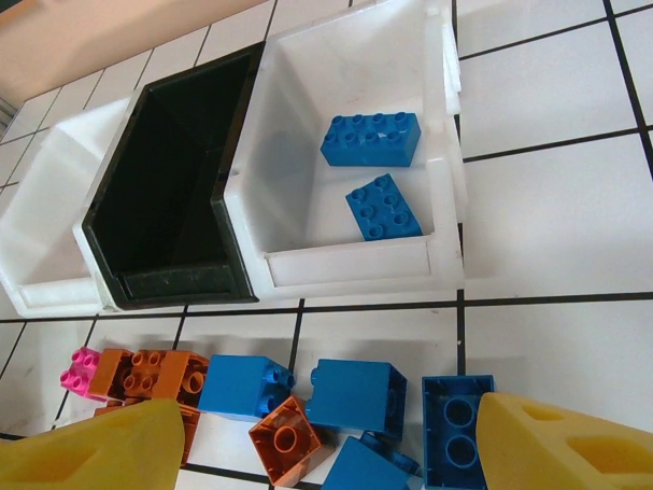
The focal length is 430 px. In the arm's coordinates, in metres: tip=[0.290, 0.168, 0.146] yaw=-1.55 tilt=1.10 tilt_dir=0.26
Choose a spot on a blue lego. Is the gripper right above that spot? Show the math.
Blue lego: pixel (372, 140)
Where the gripper would land: (440, 479)
Gap right in the picture ≈ -0.009 m
Gap up in the picture ≈ 0.201 m
Picture right, in the arm's axes = (cos(yaw), sin(yaw)) = (cos(-1.55), sin(-1.55)) = (0.021, -1.000)
Picture up, in the arm's axes = (-sin(yaw), cos(yaw)) = (1.000, 0.021)
Move = gap right × picture right + gap up × picture up = -0.009 × (0.021, -1.000) + 0.201 × (1.000, 0.021) = (0.201, 0.013) m
Goal = tip + move = (0.290, 0.168) + (0.201, 0.013) = (0.491, 0.181) m
Distance to move = √(0.201² + 0.013²) = 0.201 m
Lined up (within 0.02 m)? 0.201 ≥ 0.02, so no
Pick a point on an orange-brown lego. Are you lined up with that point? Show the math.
Orange-brown lego: pixel (290, 447)
Where the gripper would land: (440, 479)
Gap right in the picture ≈ -0.075 m
Gap up in the picture ≈ 0.020 m
Picture right, in the arm's axes = (cos(yaw), sin(yaw)) = (cos(-1.55), sin(-1.55)) = (0.021, -1.000)
Picture up, in the arm's axes = (-sin(yaw), cos(yaw)) = (1.000, 0.021)
Move = gap right × picture right + gap up × picture up = -0.075 × (0.021, -1.000) + 0.020 × (1.000, 0.021) = (0.018, 0.075) m
Goal = tip + move = (0.290, 0.168) + (0.018, 0.075) = (0.308, 0.243) m
Distance to move = √(0.018² + 0.075²) = 0.077 m
Lined up (within 0.02 m)? 0.077 ≥ 0.02, so no
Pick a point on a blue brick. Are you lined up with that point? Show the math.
Blue brick: pixel (357, 393)
Where the gripper would land: (440, 479)
Gap right in the picture ≈ -0.031 m
Gap up in the picture ≈ 0.037 m
Picture right, in the arm's axes = (cos(yaw), sin(yaw)) = (cos(-1.55), sin(-1.55)) = (0.021, -1.000)
Picture up, in the arm's axes = (-sin(yaw), cos(yaw)) = (1.000, 0.021)
Move = gap right × picture right + gap up × picture up = -0.031 × (0.021, -1.000) + 0.037 × (1.000, 0.021) = (0.036, 0.032) m
Goal = tip + move = (0.290, 0.168) + (0.036, 0.032) = (0.326, 0.200) m
Distance to move = √(0.036² + 0.032²) = 0.048 m
Lined up (within 0.02 m)? 0.048 ≥ 0.02, so no
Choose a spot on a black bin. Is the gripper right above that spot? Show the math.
Black bin: pixel (157, 226)
Where the gripper would land: (440, 479)
Gap right in the picture ≈ -0.189 m
Gap up in the picture ≈ 0.189 m
Picture right, in the arm's axes = (cos(yaw), sin(yaw)) = (cos(-1.55), sin(-1.55)) = (0.021, -1.000)
Picture up, in the arm's axes = (-sin(yaw), cos(yaw)) = (1.000, 0.021)
Move = gap right × picture right + gap up × picture up = -0.189 × (0.021, -1.000) + 0.189 × (1.000, 0.021) = (0.185, 0.193) m
Goal = tip + move = (0.290, 0.168) + (0.185, 0.193) = (0.475, 0.361) m
Distance to move = √(0.185² + 0.193²) = 0.267 m
Lined up (within 0.02 m)? 0.267 ≥ 0.02, so no
